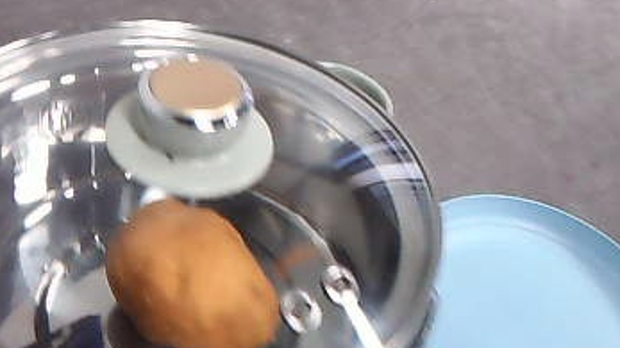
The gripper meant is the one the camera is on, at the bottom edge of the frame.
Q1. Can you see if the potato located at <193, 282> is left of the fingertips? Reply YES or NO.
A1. YES

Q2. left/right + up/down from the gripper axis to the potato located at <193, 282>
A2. Go 3.4 inches left and 4.4 inches down.

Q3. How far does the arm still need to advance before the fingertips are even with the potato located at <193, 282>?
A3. The potato located at <193, 282> is 8.9 inches ahead.

